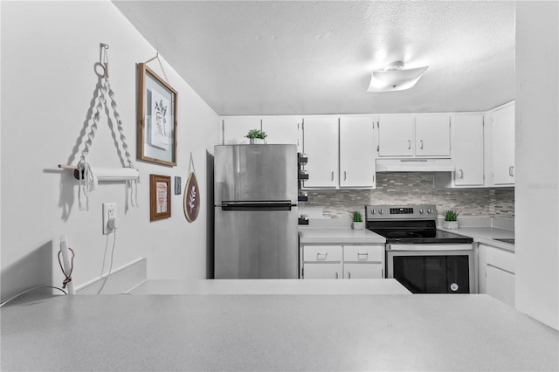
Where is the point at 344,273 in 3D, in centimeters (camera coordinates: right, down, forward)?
(63, 85, 268)

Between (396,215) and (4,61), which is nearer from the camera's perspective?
(4,61)

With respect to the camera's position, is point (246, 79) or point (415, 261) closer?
point (246, 79)

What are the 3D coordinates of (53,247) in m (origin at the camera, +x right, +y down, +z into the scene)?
(-0.73, 0.20, 0.89)

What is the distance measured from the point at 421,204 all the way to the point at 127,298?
3.27 meters

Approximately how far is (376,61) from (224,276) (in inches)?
85.0

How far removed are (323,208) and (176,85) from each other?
211 centimetres

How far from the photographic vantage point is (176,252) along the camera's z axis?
1.89 metres

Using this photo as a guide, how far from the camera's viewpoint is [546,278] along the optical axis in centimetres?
53

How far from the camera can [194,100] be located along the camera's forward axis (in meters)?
2.27

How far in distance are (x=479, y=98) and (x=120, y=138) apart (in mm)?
2937

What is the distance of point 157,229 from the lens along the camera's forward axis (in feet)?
5.26

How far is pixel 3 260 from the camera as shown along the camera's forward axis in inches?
28.9

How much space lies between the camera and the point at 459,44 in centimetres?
158

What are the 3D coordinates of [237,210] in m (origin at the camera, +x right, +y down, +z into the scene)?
(-0.39, 0.22, 2.58)

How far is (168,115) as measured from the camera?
5.57 ft

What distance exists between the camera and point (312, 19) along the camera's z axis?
136cm

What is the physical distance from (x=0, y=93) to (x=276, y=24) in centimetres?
113

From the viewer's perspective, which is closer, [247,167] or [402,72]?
[402,72]

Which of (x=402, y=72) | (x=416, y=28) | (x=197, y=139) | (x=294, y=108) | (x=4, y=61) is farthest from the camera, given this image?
(x=294, y=108)

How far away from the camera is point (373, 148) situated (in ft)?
9.93

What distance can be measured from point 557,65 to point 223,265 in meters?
2.50

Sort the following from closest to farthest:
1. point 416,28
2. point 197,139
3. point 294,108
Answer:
1. point 416,28
2. point 197,139
3. point 294,108
